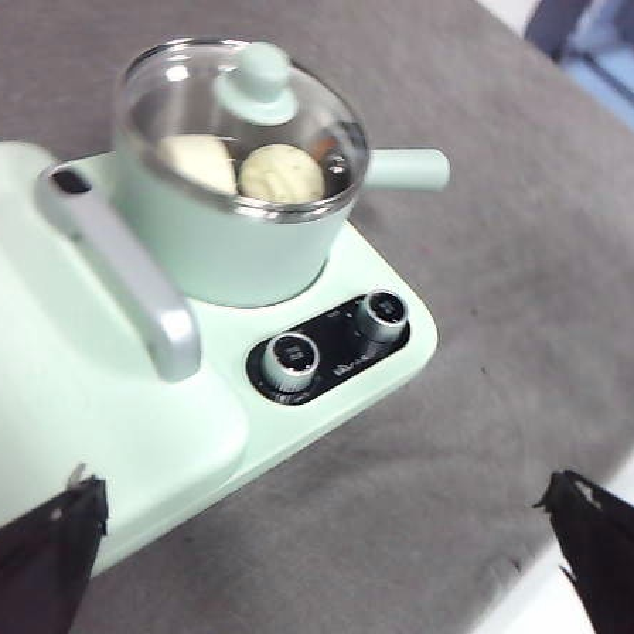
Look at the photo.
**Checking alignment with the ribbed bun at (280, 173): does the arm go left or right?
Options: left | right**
left

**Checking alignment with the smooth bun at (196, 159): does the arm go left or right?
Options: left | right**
left

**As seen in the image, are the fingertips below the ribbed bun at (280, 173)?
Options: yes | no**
yes

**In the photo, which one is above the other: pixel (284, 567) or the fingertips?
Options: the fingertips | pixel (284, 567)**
the fingertips

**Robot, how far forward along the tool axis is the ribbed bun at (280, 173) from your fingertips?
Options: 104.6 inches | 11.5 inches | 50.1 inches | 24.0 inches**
11.5 inches

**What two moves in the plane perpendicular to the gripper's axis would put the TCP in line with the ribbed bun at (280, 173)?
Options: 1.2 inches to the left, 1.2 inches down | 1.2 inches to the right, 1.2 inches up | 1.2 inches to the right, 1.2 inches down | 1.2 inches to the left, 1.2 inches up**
1.2 inches to the left, 1.2 inches up

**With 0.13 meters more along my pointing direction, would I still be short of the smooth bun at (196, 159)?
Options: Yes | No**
Yes

